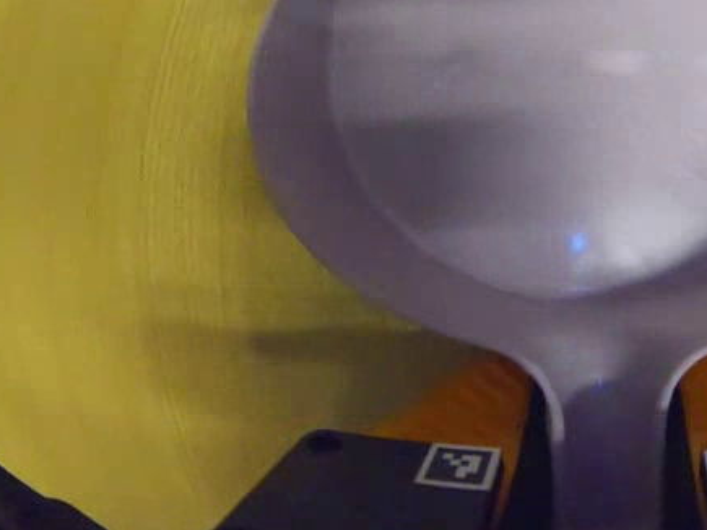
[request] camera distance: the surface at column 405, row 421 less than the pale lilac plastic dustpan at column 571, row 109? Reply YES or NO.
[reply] YES
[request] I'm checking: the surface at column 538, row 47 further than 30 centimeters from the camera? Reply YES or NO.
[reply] NO
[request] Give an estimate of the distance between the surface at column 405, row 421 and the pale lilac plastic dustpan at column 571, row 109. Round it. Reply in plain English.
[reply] I'd say 11 centimeters.
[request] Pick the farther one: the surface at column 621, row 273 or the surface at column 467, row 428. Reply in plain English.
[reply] It would be the surface at column 621, row 273.
